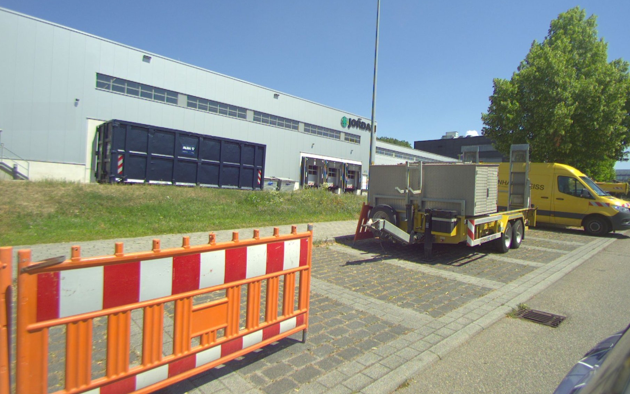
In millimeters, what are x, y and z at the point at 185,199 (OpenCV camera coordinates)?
(-4541, 87, 12068)

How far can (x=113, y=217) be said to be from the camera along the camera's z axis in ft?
31.1

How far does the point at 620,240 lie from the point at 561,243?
3226 mm

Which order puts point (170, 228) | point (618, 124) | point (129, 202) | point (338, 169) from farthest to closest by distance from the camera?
1. point (338, 169)
2. point (618, 124)
3. point (129, 202)
4. point (170, 228)

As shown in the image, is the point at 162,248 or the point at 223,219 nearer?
the point at 162,248

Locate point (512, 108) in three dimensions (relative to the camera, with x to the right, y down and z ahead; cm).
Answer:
(874, -379, 1526)

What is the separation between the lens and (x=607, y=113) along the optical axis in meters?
13.4

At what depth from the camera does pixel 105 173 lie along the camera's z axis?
519 inches

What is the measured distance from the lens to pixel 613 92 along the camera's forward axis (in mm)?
14251

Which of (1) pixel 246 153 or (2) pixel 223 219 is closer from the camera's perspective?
(2) pixel 223 219

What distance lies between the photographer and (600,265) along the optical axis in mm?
7258

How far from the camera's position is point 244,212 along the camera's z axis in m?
11.6

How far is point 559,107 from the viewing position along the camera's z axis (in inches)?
520

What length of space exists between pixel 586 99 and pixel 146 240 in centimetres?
1582

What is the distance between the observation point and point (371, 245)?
8447 mm

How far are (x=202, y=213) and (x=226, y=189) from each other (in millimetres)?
3902

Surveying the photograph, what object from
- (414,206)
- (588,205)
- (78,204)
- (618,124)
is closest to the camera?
(414,206)

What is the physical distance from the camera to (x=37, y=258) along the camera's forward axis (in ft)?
18.1

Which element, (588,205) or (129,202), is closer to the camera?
(129,202)

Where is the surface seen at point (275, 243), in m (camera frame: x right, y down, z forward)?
(-0.87, 0.98, 7.58)

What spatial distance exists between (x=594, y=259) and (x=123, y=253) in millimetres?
9983

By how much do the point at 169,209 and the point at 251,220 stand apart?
260 cm

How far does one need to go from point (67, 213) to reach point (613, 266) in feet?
42.5
